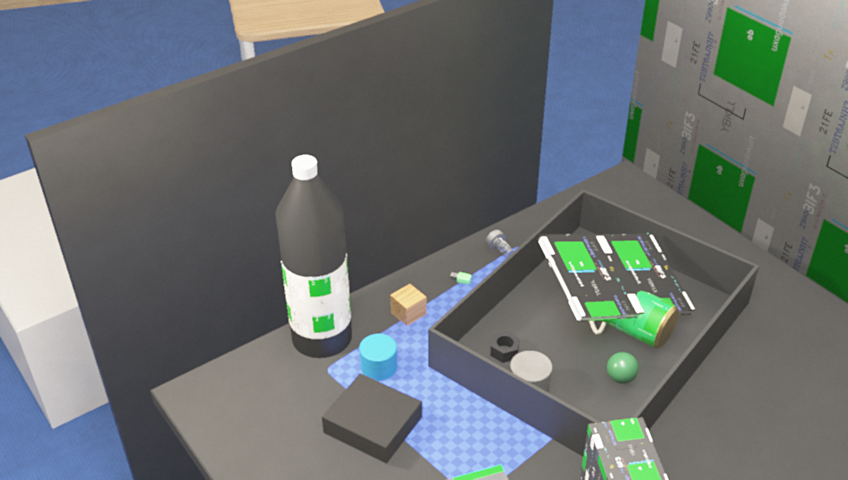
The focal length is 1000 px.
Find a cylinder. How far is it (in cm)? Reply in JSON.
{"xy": [378, 357], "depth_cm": 136.8}
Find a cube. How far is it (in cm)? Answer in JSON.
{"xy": [408, 304], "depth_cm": 145.5}
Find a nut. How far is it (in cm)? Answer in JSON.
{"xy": [504, 341], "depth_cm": 143.3}
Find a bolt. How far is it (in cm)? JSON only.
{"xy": [498, 242], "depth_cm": 158.7}
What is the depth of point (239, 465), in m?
1.284
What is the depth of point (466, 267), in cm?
157.3
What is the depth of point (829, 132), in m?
1.410
